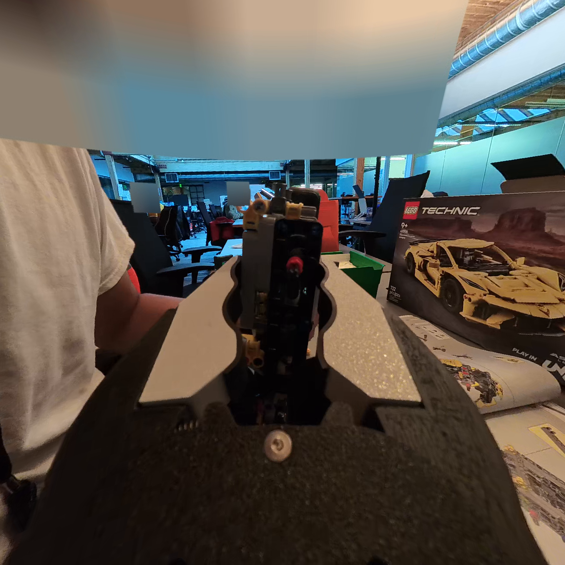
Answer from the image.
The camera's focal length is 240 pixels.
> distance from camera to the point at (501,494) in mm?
Around 46 millimeters.
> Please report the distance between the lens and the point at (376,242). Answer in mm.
It's 1254 millimeters away.
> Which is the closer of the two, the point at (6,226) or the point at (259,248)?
Going with the point at (259,248).
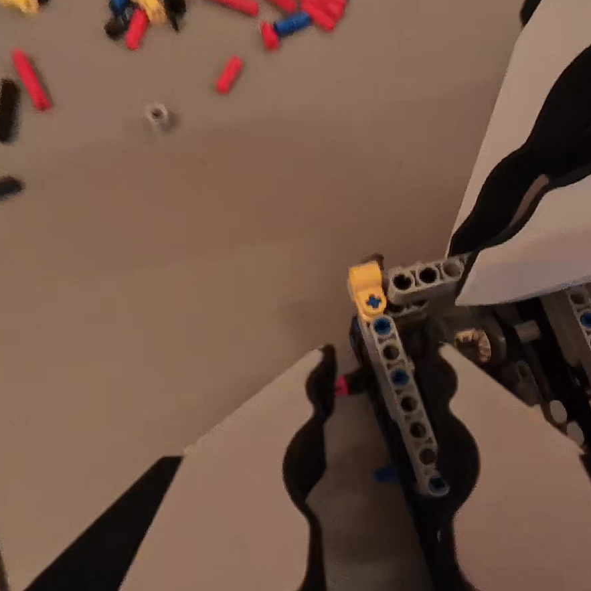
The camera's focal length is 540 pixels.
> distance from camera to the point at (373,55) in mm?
Around 246 millimeters.
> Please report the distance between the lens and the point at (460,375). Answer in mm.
It's 111 millimeters away.
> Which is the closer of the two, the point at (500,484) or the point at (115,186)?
Going with the point at (500,484).
